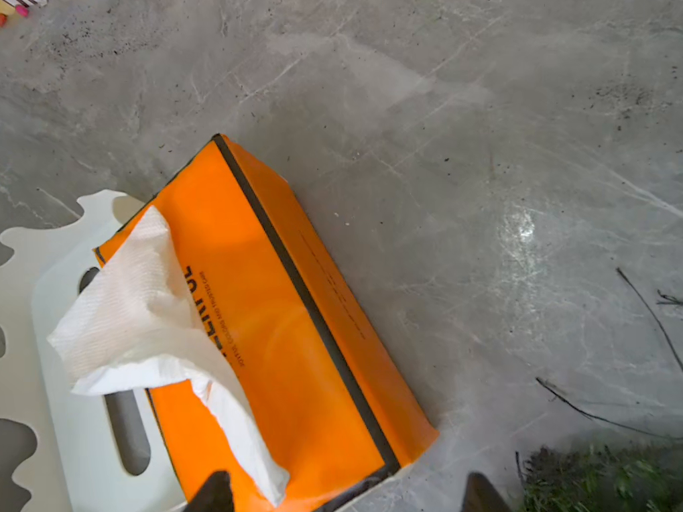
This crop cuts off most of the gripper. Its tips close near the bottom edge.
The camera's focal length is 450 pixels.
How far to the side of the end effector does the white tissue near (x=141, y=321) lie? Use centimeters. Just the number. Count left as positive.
7.8
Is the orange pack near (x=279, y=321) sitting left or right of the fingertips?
left
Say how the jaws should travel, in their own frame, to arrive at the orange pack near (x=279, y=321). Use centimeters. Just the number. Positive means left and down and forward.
(2.5, 2.3, 8.7)
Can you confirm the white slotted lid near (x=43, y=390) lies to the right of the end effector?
No.
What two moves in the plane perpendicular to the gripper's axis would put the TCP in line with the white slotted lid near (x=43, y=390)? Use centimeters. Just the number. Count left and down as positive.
(21.4, 14.9)
